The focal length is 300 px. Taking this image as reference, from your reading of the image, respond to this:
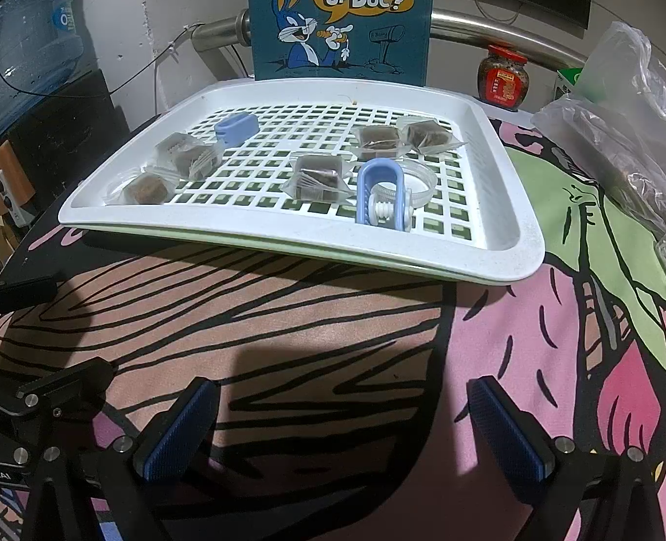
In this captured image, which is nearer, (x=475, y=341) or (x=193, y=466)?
(x=193, y=466)

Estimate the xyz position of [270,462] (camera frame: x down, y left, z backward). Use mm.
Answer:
(69, 24, -92)

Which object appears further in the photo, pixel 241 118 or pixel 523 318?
pixel 241 118

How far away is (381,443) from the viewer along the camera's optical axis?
0.095m

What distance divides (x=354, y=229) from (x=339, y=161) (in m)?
0.067

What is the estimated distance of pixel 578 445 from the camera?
0.264ft

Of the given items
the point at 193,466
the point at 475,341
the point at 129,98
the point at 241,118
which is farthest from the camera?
the point at 129,98

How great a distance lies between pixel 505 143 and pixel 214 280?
0.971 ft

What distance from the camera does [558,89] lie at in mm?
302

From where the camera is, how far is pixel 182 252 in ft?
0.538

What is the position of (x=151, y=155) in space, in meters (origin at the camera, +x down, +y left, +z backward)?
(-0.114, 0.174, -0.236)

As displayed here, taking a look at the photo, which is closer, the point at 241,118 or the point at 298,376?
the point at 298,376

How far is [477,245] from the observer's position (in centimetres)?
14.5

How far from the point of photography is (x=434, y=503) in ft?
0.255

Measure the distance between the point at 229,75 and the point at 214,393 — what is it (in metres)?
0.716

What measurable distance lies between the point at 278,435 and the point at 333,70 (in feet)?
1.463

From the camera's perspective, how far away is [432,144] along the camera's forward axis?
19.4cm

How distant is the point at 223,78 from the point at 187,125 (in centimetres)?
40.4

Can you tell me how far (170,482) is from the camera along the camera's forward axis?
60mm

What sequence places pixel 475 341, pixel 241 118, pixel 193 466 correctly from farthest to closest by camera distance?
pixel 241 118 > pixel 475 341 > pixel 193 466

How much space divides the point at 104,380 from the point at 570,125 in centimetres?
45.1

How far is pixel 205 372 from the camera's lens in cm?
11.6

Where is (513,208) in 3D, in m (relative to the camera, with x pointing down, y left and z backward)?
(-0.033, -0.090, -0.129)
